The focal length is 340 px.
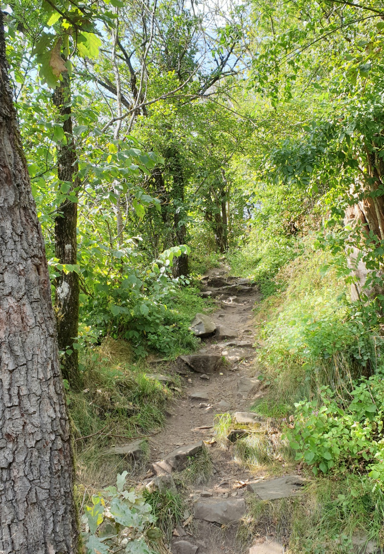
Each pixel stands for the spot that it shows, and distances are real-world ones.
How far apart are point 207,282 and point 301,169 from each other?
8.53 meters

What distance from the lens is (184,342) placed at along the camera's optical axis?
642 cm

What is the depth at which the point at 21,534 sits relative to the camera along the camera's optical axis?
136 cm

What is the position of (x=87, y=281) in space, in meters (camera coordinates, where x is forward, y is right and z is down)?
(4.42, -1.35, 0.06)

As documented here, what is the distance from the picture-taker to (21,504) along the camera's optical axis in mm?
1377

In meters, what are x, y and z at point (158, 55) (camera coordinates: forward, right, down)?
(9.48, -0.92, -6.17)

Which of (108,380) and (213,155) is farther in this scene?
(213,155)

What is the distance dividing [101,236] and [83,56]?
3404 mm

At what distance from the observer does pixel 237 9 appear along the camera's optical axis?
7.03 metres

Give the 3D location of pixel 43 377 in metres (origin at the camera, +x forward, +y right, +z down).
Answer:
(1.47, -0.64, 0.43)

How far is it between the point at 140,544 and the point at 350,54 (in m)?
4.74

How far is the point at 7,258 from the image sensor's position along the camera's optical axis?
1.43 metres

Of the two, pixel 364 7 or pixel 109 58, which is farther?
pixel 109 58

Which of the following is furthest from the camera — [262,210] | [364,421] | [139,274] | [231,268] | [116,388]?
[231,268]

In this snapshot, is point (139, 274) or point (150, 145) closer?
point (139, 274)

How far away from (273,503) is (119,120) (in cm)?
646

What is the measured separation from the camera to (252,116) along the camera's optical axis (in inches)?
299

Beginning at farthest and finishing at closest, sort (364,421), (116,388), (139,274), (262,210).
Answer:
(262,210) → (139,274) → (116,388) → (364,421)

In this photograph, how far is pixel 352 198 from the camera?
378 centimetres

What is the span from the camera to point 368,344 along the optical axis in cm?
362

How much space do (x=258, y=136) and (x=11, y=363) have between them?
30.5ft

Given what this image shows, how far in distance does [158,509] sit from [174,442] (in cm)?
108

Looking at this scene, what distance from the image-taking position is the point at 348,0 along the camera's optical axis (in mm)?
4262
